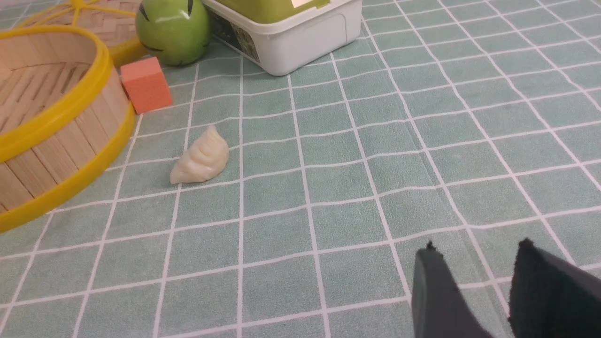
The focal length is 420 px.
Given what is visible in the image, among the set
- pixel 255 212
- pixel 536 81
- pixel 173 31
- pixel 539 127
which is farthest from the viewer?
pixel 173 31

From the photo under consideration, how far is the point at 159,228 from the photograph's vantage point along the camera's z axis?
296 mm

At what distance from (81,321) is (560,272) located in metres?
0.25

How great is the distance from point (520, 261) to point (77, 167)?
0.32 m

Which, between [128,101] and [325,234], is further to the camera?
[128,101]

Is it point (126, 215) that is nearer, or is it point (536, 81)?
point (126, 215)

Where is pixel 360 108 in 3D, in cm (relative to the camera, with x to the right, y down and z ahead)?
(4.4, -5.9, 36.8)

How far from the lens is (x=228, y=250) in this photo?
27.4 centimetres

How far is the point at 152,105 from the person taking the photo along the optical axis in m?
0.41

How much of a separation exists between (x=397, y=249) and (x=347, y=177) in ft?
0.24

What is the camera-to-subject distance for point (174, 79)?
0.44 metres

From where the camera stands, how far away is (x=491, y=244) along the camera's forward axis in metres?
0.25

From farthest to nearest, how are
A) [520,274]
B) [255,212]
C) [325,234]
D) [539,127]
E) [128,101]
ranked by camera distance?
[128,101] > [539,127] > [255,212] > [325,234] > [520,274]

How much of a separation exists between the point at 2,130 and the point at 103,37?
175 millimetres

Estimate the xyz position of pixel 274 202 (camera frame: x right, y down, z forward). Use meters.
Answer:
(-0.025, 0.018, 0.301)

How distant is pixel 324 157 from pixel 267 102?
0.10m

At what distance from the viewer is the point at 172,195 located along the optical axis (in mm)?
319

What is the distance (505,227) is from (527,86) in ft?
0.52

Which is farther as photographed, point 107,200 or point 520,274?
point 107,200

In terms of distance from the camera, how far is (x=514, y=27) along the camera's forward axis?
433 mm

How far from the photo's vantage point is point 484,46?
1.358 feet

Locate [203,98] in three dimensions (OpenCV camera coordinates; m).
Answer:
(-0.102, -0.075, 0.410)

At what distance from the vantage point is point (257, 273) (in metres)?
0.26
